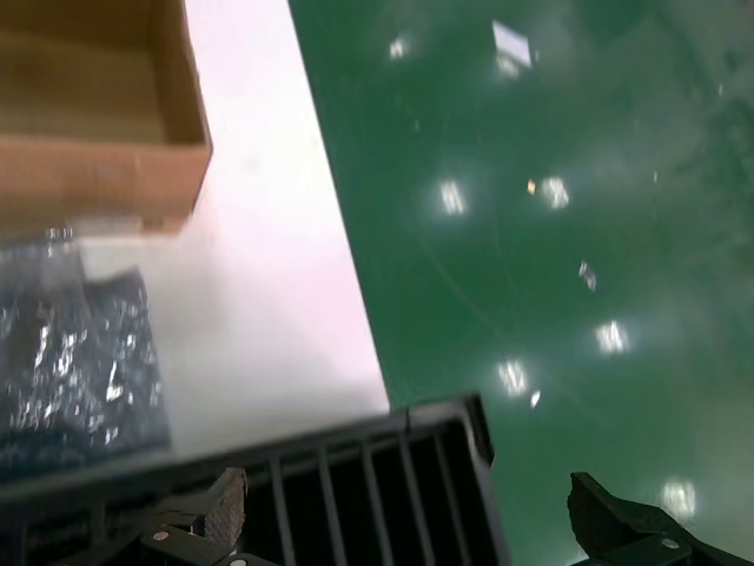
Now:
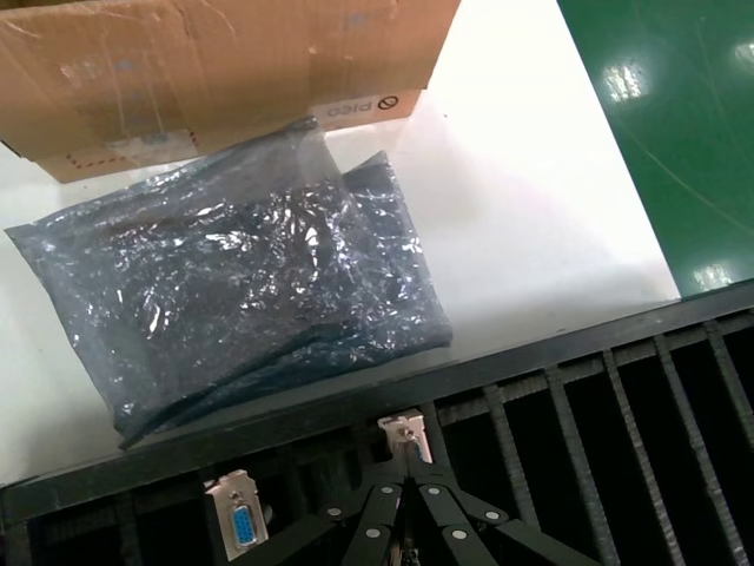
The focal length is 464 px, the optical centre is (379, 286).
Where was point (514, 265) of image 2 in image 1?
[250, 375]
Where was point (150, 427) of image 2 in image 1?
out of view
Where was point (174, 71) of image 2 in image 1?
out of view
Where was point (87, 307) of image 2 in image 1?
out of view
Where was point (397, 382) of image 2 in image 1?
[64, 492]
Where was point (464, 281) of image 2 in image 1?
[201, 386]
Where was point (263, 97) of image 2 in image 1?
[12, 208]
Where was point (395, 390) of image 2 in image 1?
[60, 500]
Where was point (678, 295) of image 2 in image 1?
[387, 406]
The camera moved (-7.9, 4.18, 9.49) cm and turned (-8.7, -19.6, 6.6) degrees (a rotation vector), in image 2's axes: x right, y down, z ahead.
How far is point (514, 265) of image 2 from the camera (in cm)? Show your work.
Match in image 1: (250, 375)
Lens distortion: small
Without the rotation = (250, 375) rotated by (8.7, 19.6, -6.6) degrees = (419, 306)
Parallax in x = 419 − 514 = -95 px
Pixels from centre = 419 − 379 = 40 px
Depth = (focal length × move right − pixels from centre × move ahead) / parallax = (464 × (-7.9) − 40 × 9.49) / (-95) = (-3665.6 − 379.6) / (-95) = -4045.2 / (-95) = 42.6 cm
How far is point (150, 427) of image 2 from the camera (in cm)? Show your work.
Match in image 1: out of view, so can't triangulate
Depth by eye ≈ 30.4 cm
